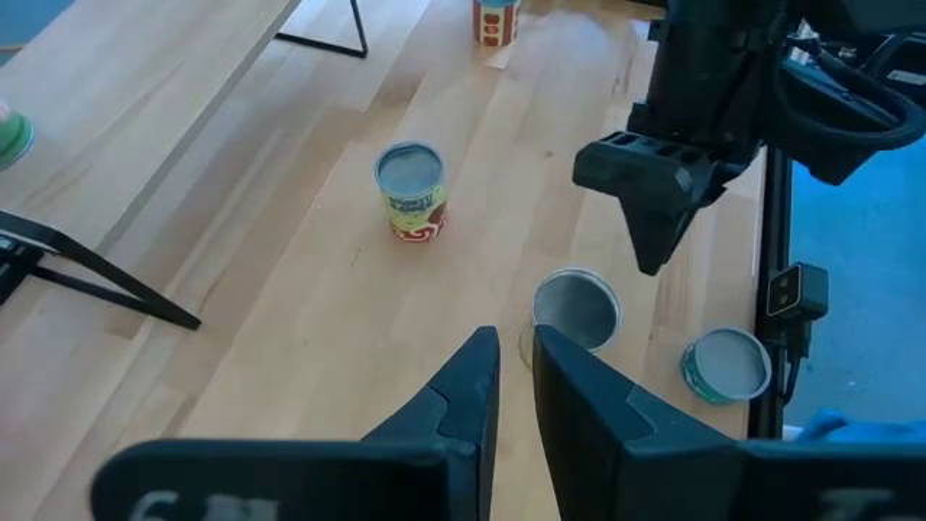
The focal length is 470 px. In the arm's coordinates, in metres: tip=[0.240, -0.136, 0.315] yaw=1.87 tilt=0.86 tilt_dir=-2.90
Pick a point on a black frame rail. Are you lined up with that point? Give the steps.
Black frame rail: pixel (31, 239)
Spot straight below the gripper: (452, 476)
Gap right in the image ~ -0.278 m
Gap up in the image ~ 0.121 m
Image right, in the arm's axes = (cos(yaw), sin(yaw)) = (cos(1.87), sin(1.87)) = (-0.295, 0.956)
Image up, in the arm's axes = (-sin(yaw), cos(yaw)) = (-0.956, -0.295)
Move = gap right * image right + gap up * image up = -0.278 * (-0.295, 0.956) + 0.121 * (-0.956, -0.295) = (-0.034, -0.301) m
Goal = tip + move = (0.240, -0.136) + (-0.034, -0.301) = (0.206, -0.437) m
Distance to move = sqrt((-0.034)**2 + (-0.301)**2) = 0.303 m
Lined up (within 0.02 m)? 0.303 >= 0.02, so no
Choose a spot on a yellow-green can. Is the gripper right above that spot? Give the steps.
Yellow-green can: pixel (410, 164)
Spot straight below the gripper: (452, 476)
Gap right in the image ~ -0.049 m
Gap up in the image ~ 0.263 m
Image right, in the arm's axes = (cos(yaw), sin(yaw)) = (cos(1.87), sin(1.87)) = (-0.295, 0.956)
Image up, in the arm's axes = (-sin(yaw), cos(yaw)) = (-0.956, -0.295)
Move = gap right * image right + gap up * image up = -0.049 * (-0.295, 0.956) + 0.263 * (-0.956, -0.295) = (-0.237, -0.124) m
Goal = tip + move = (0.240, -0.136) + (-0.237, -0.124) = (0.003, -0.260) m
Distance to move = sqrt((-0.237)**2 + (-0.124)**2) = 0.267 m
Lined up (within 0.02 m)? 0.267 >= 0.02, so no
